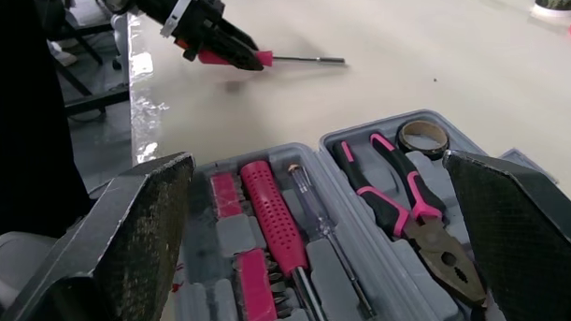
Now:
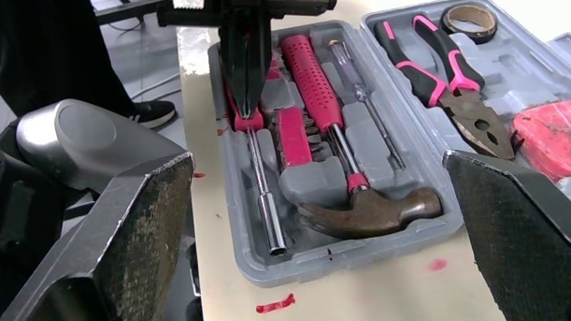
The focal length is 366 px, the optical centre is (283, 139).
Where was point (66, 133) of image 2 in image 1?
[0, 274]
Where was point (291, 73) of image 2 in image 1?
[251, 206]
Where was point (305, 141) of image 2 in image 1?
[268, 292]
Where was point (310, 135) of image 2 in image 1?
[274, 283]
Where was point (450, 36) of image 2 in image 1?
[407, 155]
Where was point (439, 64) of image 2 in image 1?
[399, 184]
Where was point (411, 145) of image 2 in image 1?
[380, 289]
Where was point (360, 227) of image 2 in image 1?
out of view
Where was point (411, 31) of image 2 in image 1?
[369, 147]
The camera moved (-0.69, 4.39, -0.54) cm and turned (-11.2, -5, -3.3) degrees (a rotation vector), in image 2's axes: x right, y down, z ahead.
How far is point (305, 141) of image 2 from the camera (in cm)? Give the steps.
In image 1: (268, 292)
Lens distortion: small
With the camera's turn undone = (268, 292) rotated by (11.2, 5, 3.3) degrees = (294, 213)
Disparity in y = 213 - 141 = 72 px
Pixels from centre = 213 - 139 = 74 px
Depth = (focal length · move down - pixels from centre · move ahead) / disparity = (366 · 4.39 - 74 · (-0.54)) / 72 = (1606.74 - (-39.96)) / 72 = 1646.7 / 72 = 22.9 cm
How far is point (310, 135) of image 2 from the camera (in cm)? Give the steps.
In image 1: (274, 283)
Lens distortion: small
With the camera's turn undone = (274, 283) rotated by (11.2, 5, 3.3) degrees = (300, 206)
Disparity in y = 206 - 135 = 71 px
Pixels from centre = 206 - 139 = 67 px
Depth = (focal length · move down - pixels from centre · move ahead) / disparity = (366 · 4.39 - 67 · (-0.54)) / 71 = (1606.74 - (-36.18)) / 71 = 1642.92 / 71 = 23.1 cm
